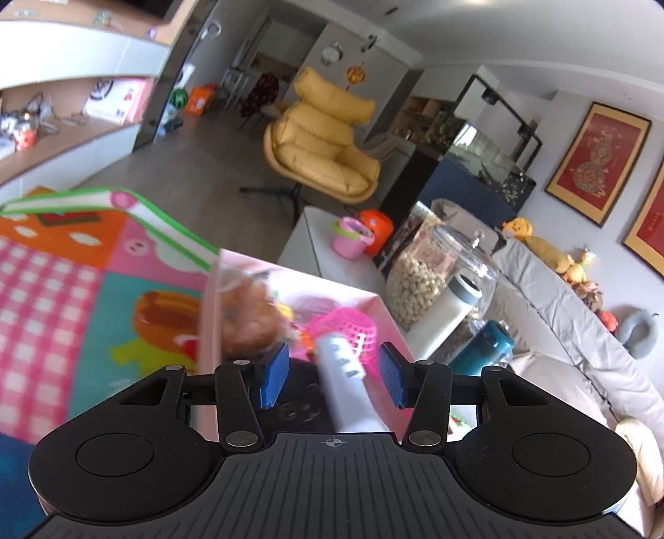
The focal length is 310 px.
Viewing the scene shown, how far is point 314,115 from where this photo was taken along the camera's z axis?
1.972 metres

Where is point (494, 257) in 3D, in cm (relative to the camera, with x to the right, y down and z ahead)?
(116.8, -12.4, 203.5)

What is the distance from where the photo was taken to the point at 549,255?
5.843 feet

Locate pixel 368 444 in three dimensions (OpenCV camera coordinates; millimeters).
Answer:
(8, 36, 58)

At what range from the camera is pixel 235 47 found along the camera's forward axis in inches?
140.80

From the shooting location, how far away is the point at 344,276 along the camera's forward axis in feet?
2.669

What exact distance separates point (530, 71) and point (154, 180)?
3427 mm

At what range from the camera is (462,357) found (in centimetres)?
46.0

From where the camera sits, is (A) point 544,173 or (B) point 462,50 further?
(B) point 462,50

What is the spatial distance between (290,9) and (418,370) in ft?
18.608

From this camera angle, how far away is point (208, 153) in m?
2.275

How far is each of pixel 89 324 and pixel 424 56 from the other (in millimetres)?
5455

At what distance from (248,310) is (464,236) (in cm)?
64.4

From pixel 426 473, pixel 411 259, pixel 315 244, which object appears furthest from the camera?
pixel 315 244

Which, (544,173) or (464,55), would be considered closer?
(544,173)

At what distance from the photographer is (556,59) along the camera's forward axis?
170.9 centimetres

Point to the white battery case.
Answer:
(345, 386)

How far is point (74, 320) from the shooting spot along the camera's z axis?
193mm
